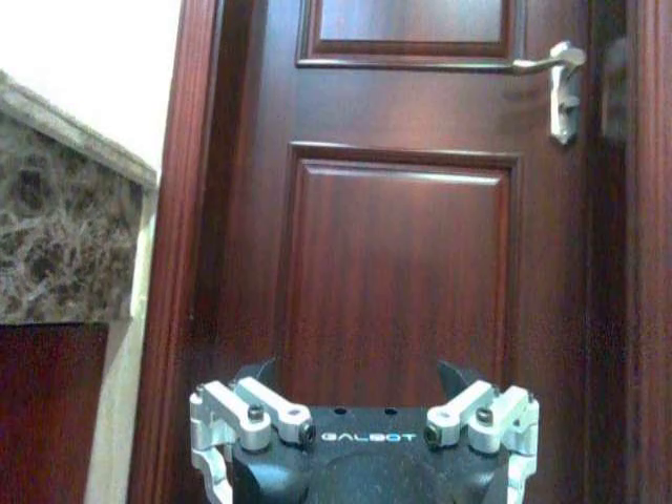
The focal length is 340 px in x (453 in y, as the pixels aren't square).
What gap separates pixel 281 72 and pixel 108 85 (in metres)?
0.323

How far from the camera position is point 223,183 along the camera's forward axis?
0.661 m

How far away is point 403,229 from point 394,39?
295 millimetres

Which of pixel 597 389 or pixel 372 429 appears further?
pixel 597 389

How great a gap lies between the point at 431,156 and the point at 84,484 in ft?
2.445

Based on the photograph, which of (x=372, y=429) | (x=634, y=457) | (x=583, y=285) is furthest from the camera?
(x=583, y=285)

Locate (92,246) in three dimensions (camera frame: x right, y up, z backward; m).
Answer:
(-0.371, 0.011, -0.502)

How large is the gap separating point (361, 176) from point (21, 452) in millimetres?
610

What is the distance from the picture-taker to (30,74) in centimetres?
37.9

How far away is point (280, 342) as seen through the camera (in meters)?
0.659

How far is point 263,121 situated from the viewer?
0.705 meters

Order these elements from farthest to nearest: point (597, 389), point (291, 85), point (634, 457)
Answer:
1. point (291, 85)
2. point (597, 389)
3. point (634, 457)

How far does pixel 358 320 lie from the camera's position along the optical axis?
2.128ft

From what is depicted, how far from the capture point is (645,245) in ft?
1.631

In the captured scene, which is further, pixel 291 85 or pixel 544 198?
pixel 291 85

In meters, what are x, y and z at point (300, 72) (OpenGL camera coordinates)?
(-0.088, 0.285, -0.708)

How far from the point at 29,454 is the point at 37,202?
271 millimetres

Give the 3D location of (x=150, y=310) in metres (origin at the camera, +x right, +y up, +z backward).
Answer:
(-0.325, -0.069, -0.573)

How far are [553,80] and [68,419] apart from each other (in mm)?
939

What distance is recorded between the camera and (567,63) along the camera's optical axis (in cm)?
60.2

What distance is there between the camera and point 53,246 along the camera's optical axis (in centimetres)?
44.2

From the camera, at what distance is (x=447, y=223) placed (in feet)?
2.119
